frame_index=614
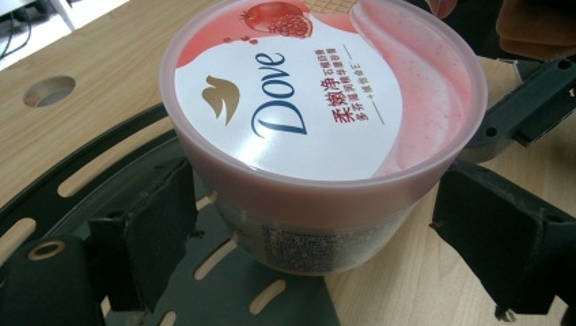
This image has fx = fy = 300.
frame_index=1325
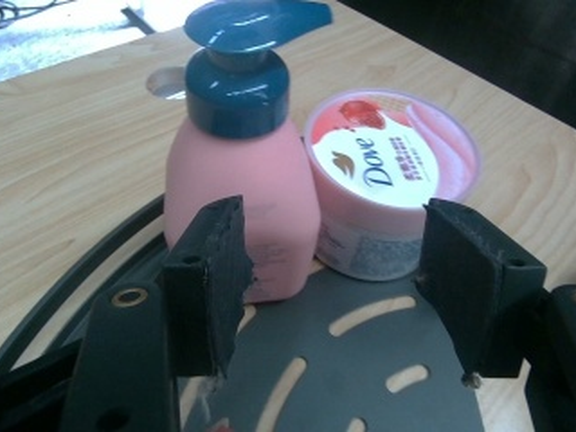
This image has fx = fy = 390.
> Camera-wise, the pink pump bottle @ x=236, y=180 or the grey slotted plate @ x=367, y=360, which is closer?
The pink pump bottle
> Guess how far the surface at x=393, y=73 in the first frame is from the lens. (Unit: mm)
79 mm
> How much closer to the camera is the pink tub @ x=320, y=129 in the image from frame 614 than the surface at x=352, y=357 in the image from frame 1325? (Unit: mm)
140 mm
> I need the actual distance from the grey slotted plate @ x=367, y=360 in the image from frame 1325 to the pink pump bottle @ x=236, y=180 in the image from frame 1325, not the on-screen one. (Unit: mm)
124 mm
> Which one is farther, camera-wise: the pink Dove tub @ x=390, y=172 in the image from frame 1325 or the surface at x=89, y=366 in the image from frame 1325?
The pink Dove tub @ x=390, y=172 in the image from frame 1325
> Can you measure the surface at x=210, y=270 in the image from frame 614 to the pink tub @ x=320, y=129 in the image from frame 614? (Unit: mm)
148 mm
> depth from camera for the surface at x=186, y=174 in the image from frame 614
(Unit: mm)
86 mm
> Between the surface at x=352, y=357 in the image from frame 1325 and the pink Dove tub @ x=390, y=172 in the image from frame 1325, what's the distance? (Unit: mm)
100 mm
